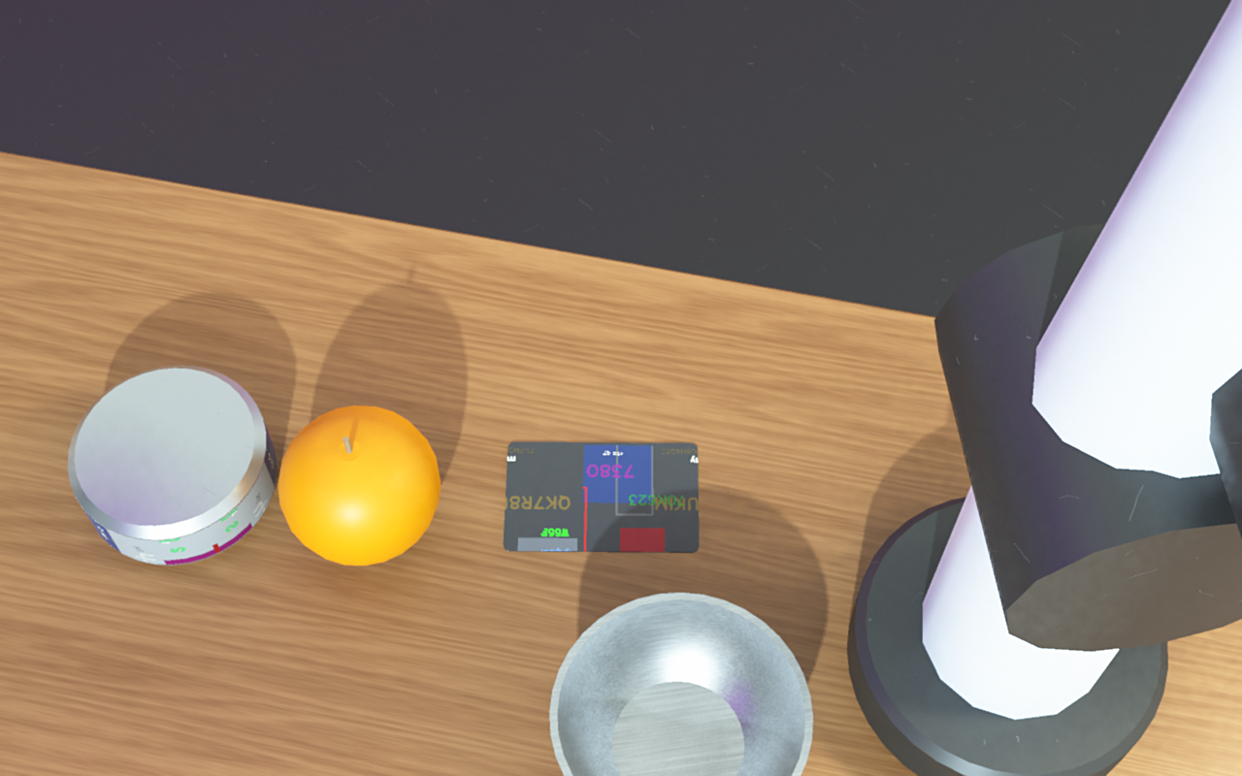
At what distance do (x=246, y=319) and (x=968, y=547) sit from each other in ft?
1.221

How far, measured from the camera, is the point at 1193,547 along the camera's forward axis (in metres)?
0.475

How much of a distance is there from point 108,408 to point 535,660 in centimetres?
21.6

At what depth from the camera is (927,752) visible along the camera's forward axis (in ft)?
2.130

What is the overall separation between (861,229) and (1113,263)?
119.1cm

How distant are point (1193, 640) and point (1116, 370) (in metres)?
0.300

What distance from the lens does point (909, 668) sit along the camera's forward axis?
663 millimetres

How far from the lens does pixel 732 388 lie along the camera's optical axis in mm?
767

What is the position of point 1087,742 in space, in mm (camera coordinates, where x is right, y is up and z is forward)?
(182, -139, 648)

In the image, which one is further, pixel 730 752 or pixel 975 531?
pixel 730 752

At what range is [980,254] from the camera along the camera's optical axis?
160.3 cm

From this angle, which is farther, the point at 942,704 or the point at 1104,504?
the point at 942,704

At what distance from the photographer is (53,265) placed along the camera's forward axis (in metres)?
0.801

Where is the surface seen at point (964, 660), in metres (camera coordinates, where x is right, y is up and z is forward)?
(0.131, -0.104, 0.632)

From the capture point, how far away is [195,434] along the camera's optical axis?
0.715m

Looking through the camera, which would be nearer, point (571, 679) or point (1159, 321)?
point (1159, 321)

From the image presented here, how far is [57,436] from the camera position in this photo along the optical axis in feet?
2.476
